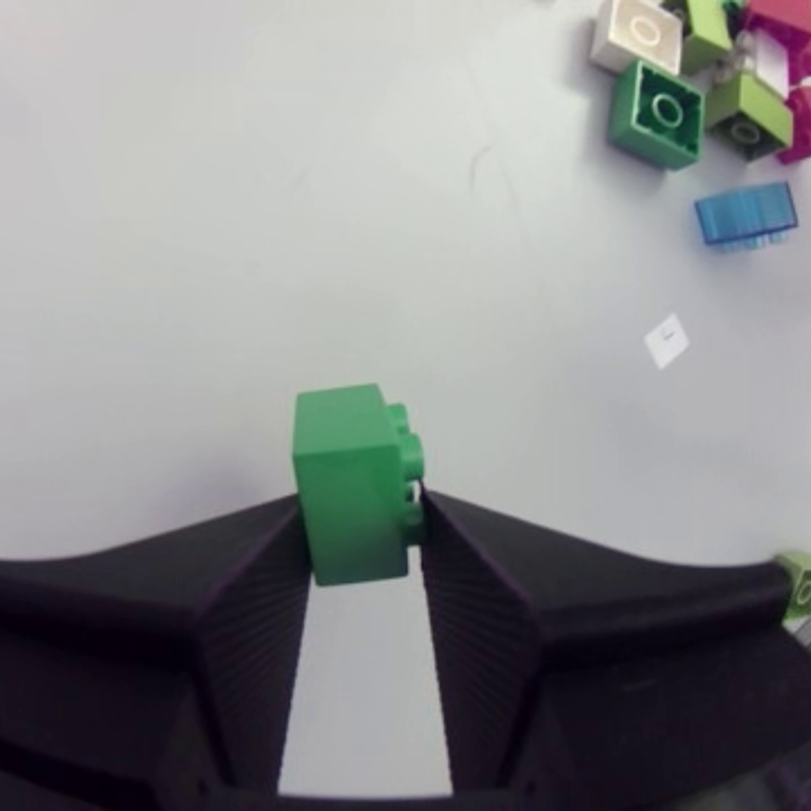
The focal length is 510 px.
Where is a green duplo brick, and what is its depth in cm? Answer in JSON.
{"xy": [352, 478], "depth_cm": 9.5}
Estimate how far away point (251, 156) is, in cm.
16.9
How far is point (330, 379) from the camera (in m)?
0.176
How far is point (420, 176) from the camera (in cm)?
17.0
